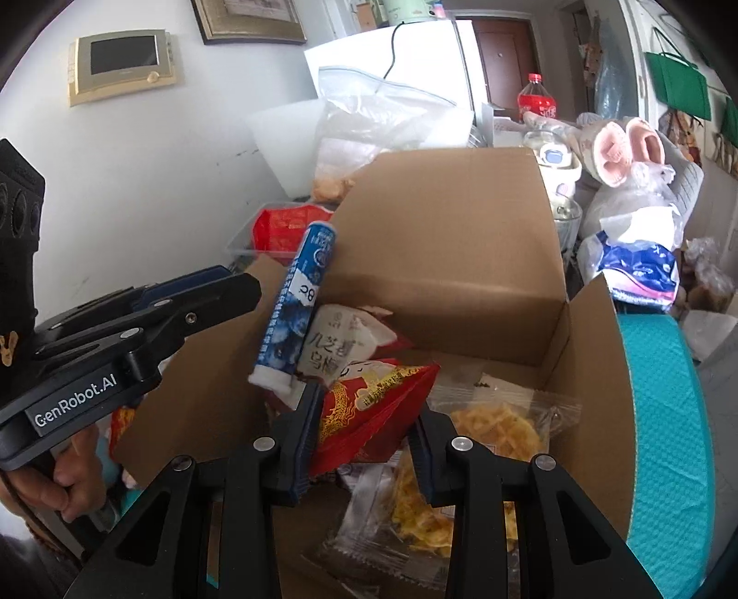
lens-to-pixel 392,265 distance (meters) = 0.224
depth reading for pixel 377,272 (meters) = 0.224
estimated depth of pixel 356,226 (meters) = 0.270
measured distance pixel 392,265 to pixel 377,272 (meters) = 0.013
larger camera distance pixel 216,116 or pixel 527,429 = pixel 216,116
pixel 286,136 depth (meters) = 0.379
